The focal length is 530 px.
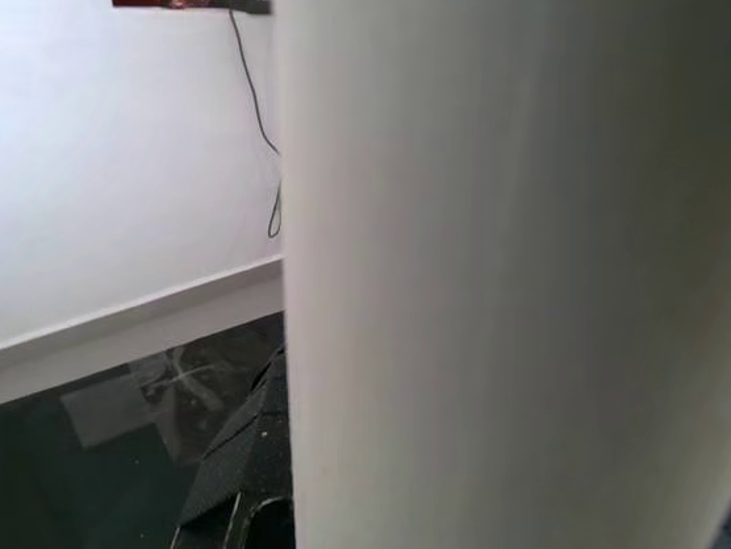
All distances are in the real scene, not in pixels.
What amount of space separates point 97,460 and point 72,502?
0.033 m

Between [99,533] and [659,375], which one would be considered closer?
[659,375]

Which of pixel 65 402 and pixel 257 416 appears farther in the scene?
pixel 65 402

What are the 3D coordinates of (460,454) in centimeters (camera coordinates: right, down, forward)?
(0.9, 1.7, 4.9)

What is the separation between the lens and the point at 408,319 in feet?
0.144

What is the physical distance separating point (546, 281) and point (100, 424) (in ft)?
1.381

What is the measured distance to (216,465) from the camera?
2.88 inches

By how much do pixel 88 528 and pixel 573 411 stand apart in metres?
0.361

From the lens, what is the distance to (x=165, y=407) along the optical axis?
0.408m

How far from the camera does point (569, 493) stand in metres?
0.050

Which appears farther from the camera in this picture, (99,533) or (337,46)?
(99,533)

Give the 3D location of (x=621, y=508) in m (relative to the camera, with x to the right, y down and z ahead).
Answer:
(0.025, 0.023, 0.052)

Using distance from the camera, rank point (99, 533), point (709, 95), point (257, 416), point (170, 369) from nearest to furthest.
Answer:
point (709, 95)
point (257, 416)
point (99, 533)
point (170, 369)

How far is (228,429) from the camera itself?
82mm

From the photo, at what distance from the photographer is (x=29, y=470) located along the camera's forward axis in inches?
13.89

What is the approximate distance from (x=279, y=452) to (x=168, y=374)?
0.405m

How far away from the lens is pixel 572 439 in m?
0.047

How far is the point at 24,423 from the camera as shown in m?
0.387

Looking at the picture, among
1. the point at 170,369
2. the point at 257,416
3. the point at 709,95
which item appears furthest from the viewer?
the point at 170,369

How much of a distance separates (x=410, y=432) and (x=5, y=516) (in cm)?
37.8

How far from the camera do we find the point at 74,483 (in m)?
0.347

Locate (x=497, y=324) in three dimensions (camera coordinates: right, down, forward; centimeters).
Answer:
(1.1, 0.4, 4.3)
